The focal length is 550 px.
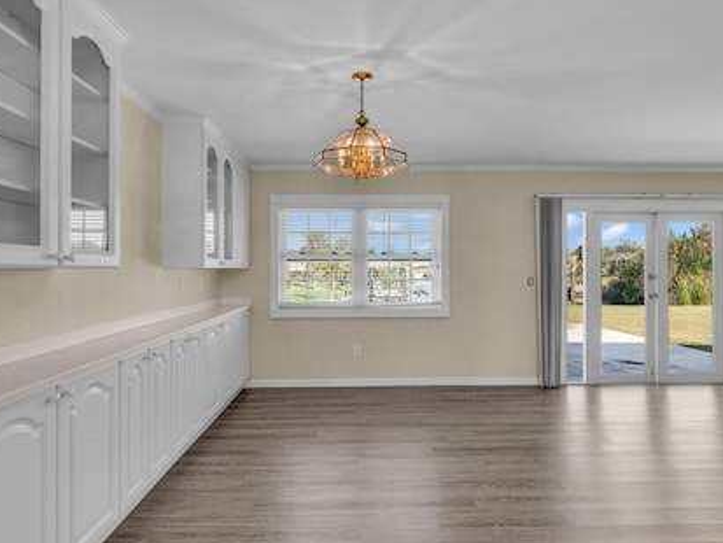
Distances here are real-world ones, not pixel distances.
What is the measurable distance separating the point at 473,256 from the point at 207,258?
3.02m

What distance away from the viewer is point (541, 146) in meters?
5.09

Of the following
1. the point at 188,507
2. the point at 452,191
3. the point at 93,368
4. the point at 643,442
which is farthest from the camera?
the point at 452,191

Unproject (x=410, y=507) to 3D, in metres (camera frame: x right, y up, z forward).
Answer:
(0.27, -1.28, 3.05)

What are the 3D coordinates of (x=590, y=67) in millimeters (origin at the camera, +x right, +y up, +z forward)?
(1282, 1143, 3061)

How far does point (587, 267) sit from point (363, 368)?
270cm

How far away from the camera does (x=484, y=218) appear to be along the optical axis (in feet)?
19.9

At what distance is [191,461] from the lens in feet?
12.2

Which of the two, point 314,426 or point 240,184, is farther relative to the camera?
point 240,184

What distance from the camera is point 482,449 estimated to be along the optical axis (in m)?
4.00

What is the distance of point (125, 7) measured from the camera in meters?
2.37

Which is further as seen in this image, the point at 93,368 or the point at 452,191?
the point at 452,191

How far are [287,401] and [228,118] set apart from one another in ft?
9.05

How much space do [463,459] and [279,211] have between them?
339 centimetres

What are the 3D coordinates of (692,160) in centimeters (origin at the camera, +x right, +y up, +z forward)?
(340, 115, 564)

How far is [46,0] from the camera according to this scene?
201 centimetres

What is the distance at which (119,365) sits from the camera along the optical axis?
104 inches

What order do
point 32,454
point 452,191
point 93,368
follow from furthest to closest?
point 452,191, point 93,368, point 32,454

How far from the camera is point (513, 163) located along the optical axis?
5.94 m

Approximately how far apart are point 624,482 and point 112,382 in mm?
2943

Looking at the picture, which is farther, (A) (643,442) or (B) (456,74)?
(A) (643,442)

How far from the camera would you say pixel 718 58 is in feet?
9.60

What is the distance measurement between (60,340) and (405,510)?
78.1 inches
